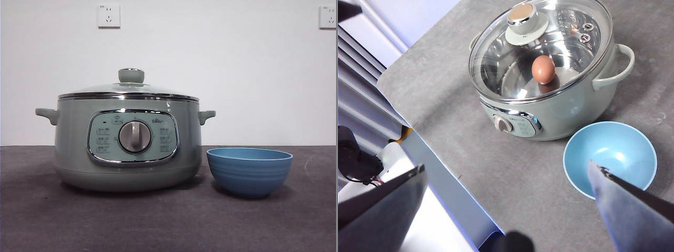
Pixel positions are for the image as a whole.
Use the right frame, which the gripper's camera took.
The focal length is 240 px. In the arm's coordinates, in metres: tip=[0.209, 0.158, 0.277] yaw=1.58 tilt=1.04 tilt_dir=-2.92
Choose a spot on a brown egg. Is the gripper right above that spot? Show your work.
Brown egg: pixel (542, 69)
Spot straight below the gripper: (569, 249)
Offset right in the picture ≈ 0.004 m
Offset up in the picture ≈ 0.267 m
Picture right, in the arm's axes = (cos(yaw), sin(yaw)) = (cos(1.58), sin(1.58)) = (-0.009, 1.000)
Picture up, in the arm's axes = (-sin(yaw), cos(yaw)) = (-1.000, -0.009)
Move = offset right × picture right + offset up × picture up = 0.004 × (-0.009, 1.000) + 0.267 × (-1.000, -0.009) = (-0.267, 0.002) m
New position = tip + move = (0.209, 0.158) + (-0.267, 0.002) = (-0.058, 0.160) m
Length of the move = √((-0.267)² + 0.002²) = 0.267 m
Lined up (within 0.02 m)? 0.267 ≥ 0.02, so no
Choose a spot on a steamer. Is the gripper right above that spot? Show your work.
Steamer: pixel (548, 112)
Spot straight below the gripper: (569, 249)
Offset right in the picture ≈ 0.006 m, after correcting for the viewing angle (in raw pixels, the point is left of the landing spot)
Offset up in the picture ≈ 0.161 m
Picture right, in the arm's axes = (cos(yaw), sin(yaw)) = (cos(1.58), sin(1.58)) = (-0.009, 1.000)
Picture up, in the arm's axes = (-sin(yaw), cos(yaw)) = (-1.000, -0.009)
Move = offset right × picture right + offset up × picture up = 0.006 × (-0.009, 1.000) + 0.161 × (-1.000, -0.009) = (-0.161, 0.005) m
New position = tip + move = (0.209, 0.158) + (-0.161, 0.005) = (0.048, 0.163) m
Length of the move = √((-0.161)² + 0.005²) = 0.161 m
Lined up (within 0.02 m)? 0.161 ≥ 0.02, so no
